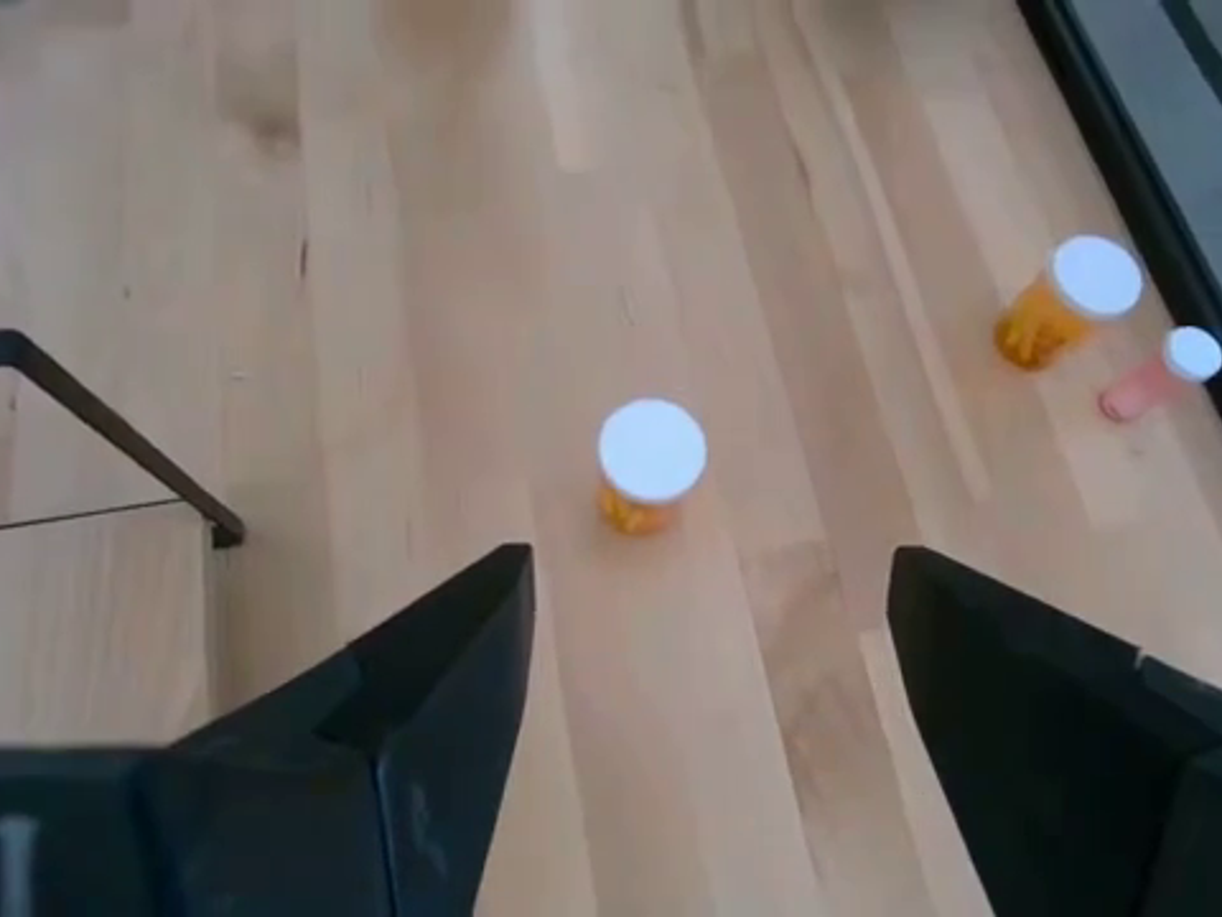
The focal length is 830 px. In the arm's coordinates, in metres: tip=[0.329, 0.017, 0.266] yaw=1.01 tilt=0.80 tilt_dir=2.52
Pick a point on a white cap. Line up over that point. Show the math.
White cap: at (650, 444)
Spot straight below the gripper: (619, 765)
Offset right in the picture: about 0.008 m
Offset up in the picture: about 0.121 m
Picture right, in the arm's axes = (cos(yaw), sin(yaw)) = (cos(1.01), sin(1.01)) = (0.532, 0.847)
Picture up, in the arm's axes = (-sin(yaw), cos(yaw)) = (-0.847, 0.532)
Move = offset right * picture right + offset up * picture up = 0.008 * (0.532, 0.847) + 0.121 * (-0.847, 0.532) = (-0.098, 0.071) m
Goal = tip + move = (0.329, 0.017) + (-0.098, 0.071) = (0.231, 0.088) m
Length of the move = sqrt((-0.098)^2 + 0.071^2) = 0.121 m
Already lined up (within 0.02 m)? 0.121 >= 0.02, so no
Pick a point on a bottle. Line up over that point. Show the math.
Bottle: at (1187, 365)
Spot straight below the gripper: (619, 765)
Offset right in the picture: about 0.268 m
Offset up in the picture: about 0.178 m
Picture right, in the arm's axes = (cos(yaw), sin(yaw)) = (cos(1.01), sin(1.01)) = (0.532, 0.847)
Picture up, in the arm's axes = (-sin(yaw), cos(yaw)) = (-0.847, 0.532)
Move = offset right * picture right + offset up * picture up = 0.268 * (0.532, 0.847) + 0.178 * (-0.847, 0.532) = (-0.008, 0.322) m
Goal = tip + move = (0.329, 0.017) + (-0.008, 0.322) = (0.321, 0.339) m
Length of the move = sqrt((-0.008)^2 + 0.322^2) = 0.322 m
Already lined up (within 0.02 m)? 0.322 >= 0.02, so no
